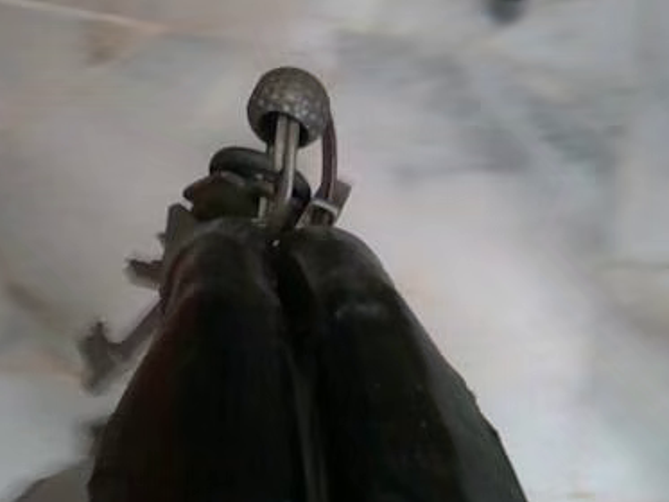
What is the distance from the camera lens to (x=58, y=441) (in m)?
0.59

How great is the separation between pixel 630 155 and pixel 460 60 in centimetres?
17.4

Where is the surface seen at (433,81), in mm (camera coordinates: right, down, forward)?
(85, -149, 640)

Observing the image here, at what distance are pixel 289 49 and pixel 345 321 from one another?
586 mm

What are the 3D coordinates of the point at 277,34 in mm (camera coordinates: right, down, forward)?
(-51, -190, 624)

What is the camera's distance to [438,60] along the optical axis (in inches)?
25.25

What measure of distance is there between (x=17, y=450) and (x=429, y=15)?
0.51 meters

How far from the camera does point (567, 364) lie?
656mm

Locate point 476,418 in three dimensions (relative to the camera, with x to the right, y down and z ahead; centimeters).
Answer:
(1.2, 1.5, 6.8)

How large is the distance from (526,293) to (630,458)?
16.5 centimetres

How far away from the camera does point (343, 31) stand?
63.1 cm

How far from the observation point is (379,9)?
636 millimetres

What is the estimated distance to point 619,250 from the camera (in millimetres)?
665

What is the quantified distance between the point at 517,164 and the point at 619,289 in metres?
0.14

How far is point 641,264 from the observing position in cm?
66.7

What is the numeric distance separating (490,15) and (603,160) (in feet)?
0.53

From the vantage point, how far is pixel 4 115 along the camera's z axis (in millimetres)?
585

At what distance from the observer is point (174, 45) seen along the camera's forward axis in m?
0.61
